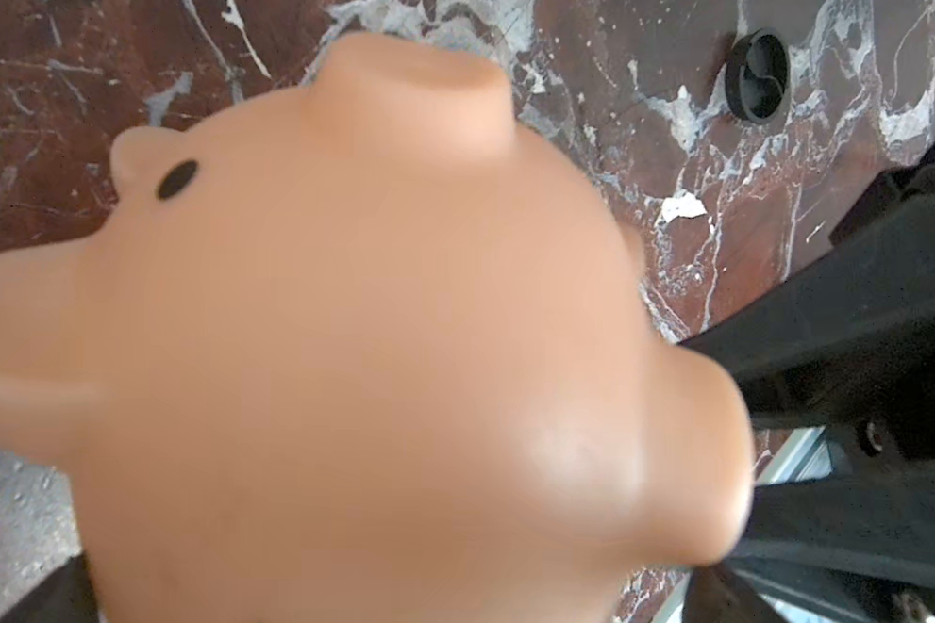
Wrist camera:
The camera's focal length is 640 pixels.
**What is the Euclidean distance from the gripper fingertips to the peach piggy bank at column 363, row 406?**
3.9 cm

